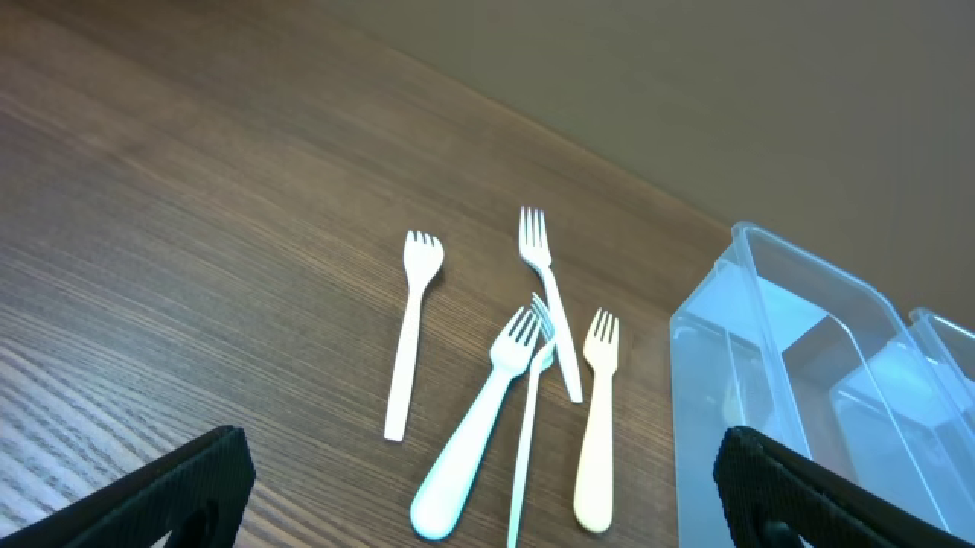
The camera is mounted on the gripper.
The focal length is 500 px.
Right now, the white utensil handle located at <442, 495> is 6.1 inches from the gripper tips.
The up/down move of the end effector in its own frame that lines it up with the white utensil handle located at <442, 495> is 4.9 inches down.
